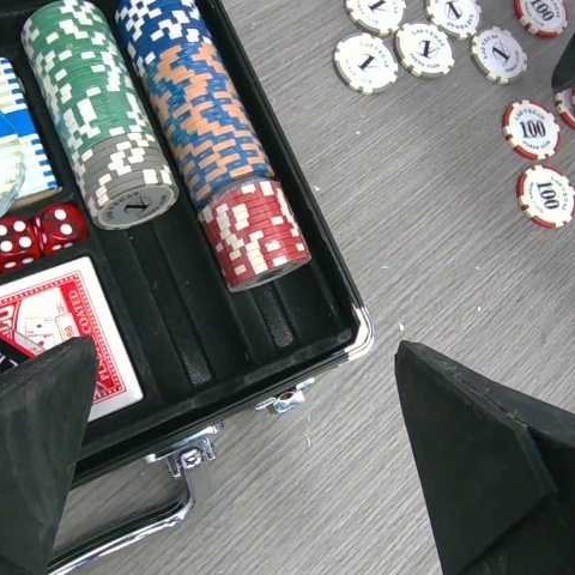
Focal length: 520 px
### Does the end effector need a leftward or rightward shift to align with the chrome handle near (x=188, y=454)? Use a full sentence.
Compared with the jaws, the chrome handle near (x=188, y=454) is off to the left.

### The white chip near (x=421, y=41) — how far ahead of the fingertips along the approach axis (inches)? Use a full sentence.
Looking down the gripper's axis, the fingertips are behind the white chip near (x=421, y=41) by 9.3 inches.

### Relative to my gripper, is the white chip near (x=421, y=41) on the left or the right? Use a full sentence.
For alignment with the white chip near (x=421, y=41), the direction of travel is right.

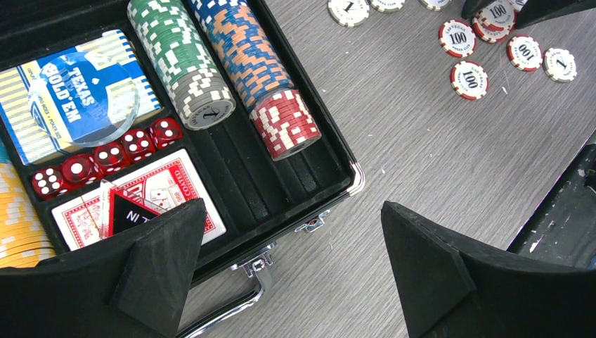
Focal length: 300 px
### Does the end effector need a leftward or rightward shift to align with the white chip near (x=559, y=60)? Use a full sentence.
Compared with the jaws, the white chip near (x=559, y=60) is off to the right.

### The white chip near (x=559, y=60) — how far ahead of the fingertips along the approach axis (inches)? Use a full sentence.
Looking down the gripper's axis, the fingertips are behind the white chip near (x=559, y=60) by 8.1 inches.

